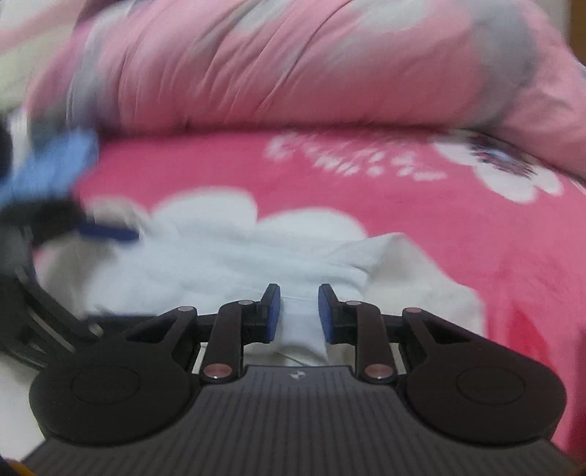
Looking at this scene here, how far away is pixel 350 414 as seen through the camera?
40mm

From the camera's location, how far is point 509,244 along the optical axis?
189 mm

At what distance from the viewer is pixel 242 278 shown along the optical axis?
15.2 cm

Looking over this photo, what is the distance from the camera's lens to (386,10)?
0.219m

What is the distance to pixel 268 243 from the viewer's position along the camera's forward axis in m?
0.182

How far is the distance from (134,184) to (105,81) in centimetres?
19.1

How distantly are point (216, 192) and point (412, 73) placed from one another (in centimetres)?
25.1

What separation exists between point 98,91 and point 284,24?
0.968 feet

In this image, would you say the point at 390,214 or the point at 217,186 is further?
the point at 217,186

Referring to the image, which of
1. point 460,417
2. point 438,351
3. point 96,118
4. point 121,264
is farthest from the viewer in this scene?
point 96,118

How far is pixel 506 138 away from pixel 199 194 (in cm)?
43.1

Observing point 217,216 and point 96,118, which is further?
point 96,118

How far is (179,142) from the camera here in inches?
13.58

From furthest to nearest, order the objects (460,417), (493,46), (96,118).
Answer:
(96,118), (493,46), (460,417)

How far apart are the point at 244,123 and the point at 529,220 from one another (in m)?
0.362

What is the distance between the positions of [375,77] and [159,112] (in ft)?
0.944

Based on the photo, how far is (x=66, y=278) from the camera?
15.7cm

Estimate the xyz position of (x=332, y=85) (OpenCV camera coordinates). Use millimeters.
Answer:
(37, -162, 279)

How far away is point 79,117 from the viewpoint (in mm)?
324

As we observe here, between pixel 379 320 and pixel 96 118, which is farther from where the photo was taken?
pixel 96 118

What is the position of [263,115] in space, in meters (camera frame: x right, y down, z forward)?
(-0.045, -0.143, 0.323)

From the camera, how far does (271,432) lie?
36 millimetres

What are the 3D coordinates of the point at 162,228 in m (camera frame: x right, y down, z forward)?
(-0.106, 0.000, 0.193)
